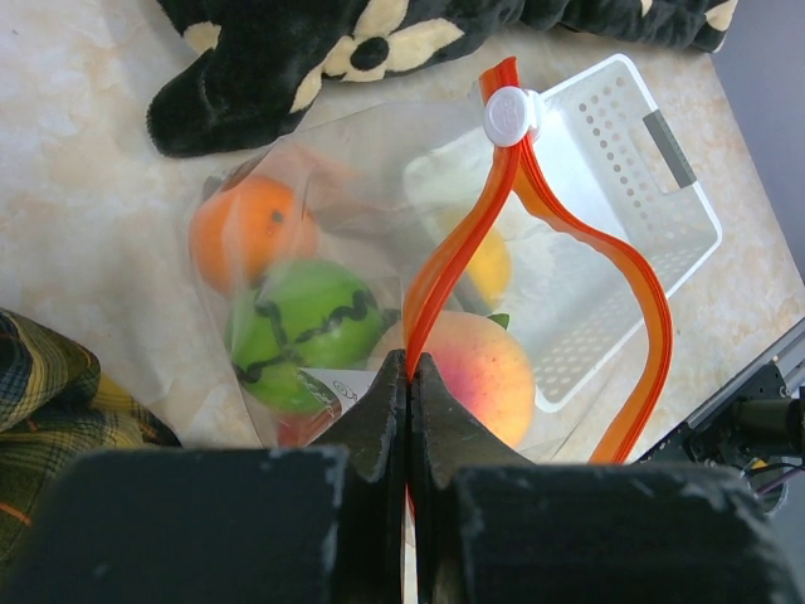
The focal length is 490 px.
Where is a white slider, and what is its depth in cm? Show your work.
Location: (510, 116)
Edges: (507, 146), (516, 87)
Apparent span = √((516 - 507)² + (146 - 87)²) = 60 px
Actual span ≈ 1.5 cm
Depth = focal length · actual span / apparent span = 490 · 1.5 / 60 = 12.2 cm
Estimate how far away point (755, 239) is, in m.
0.65
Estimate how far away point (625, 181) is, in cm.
52.0
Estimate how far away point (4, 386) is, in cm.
18.4
